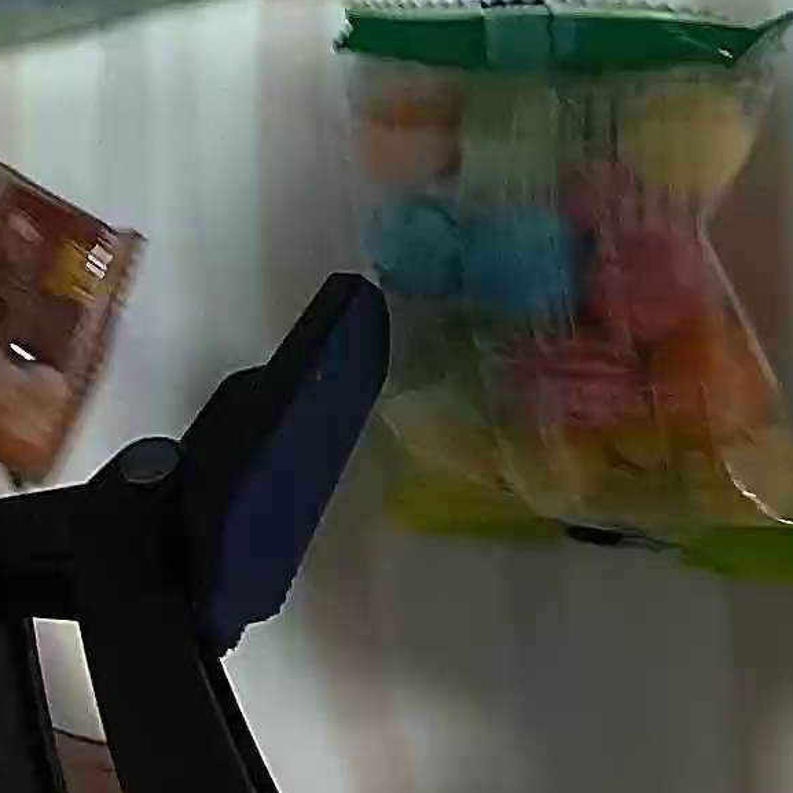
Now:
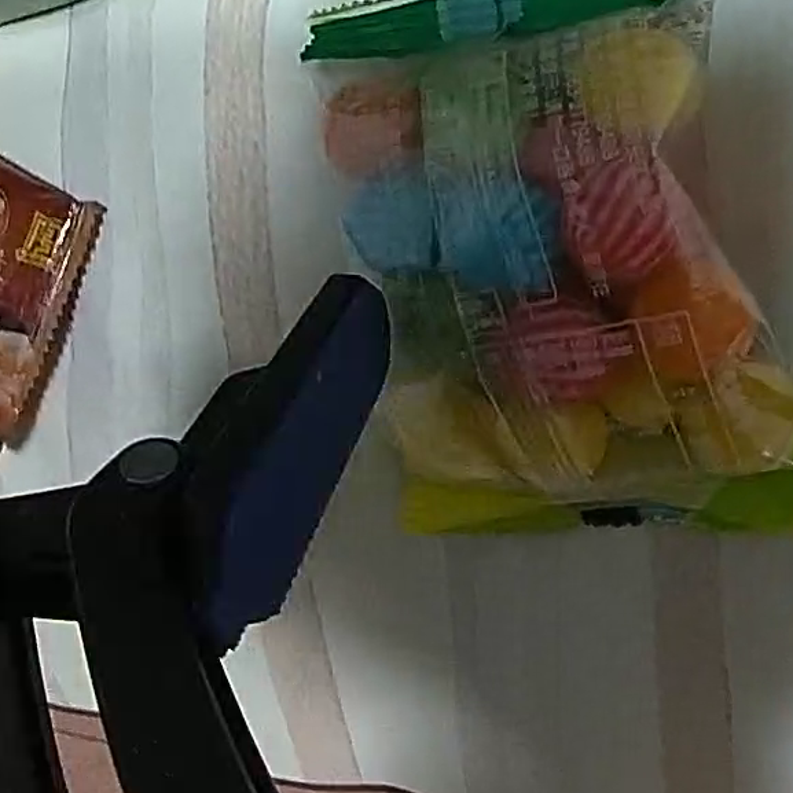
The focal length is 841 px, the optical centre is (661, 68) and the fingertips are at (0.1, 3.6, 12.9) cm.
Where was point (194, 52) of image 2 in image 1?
[243, 81]
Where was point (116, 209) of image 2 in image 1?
[157, 241]
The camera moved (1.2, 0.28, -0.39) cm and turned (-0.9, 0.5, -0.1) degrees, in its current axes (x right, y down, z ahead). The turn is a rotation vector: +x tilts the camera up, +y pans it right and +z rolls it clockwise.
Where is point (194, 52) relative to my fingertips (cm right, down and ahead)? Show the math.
Same point in image 1: (243, 81)
Lens distortion: too large to triangulate
Depth ≈ 15.1 cm
Right of the camera ≈ -9.4 cm
Down from the camera ≈ -0.3 cm
From the fingertips = (right, down, depth) - fingertips = (-9.4, -0.3, 15.1) - (0.1, 3.6, 12.9) = (-9.5, -3.9, 2.2) cm
Would the fingertips close on that exact spot? no
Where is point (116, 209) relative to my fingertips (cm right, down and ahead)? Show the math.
Same point in image 1: (157, 241)
Lens distortion: too large to triangulate
Depth ≈ 14.9 cm
Right of the camera ≈ -11.5 cm
Down from the camera ≈ 3.0 cm
From the fingertips = (right, down, depth) - fingertips = (-11.5, 3.0, 14.9) - (0.1, 3.6, 12.9) = (-11.6, -0.6, 2.0) cm
Would the fingertips close on that exact spot? no
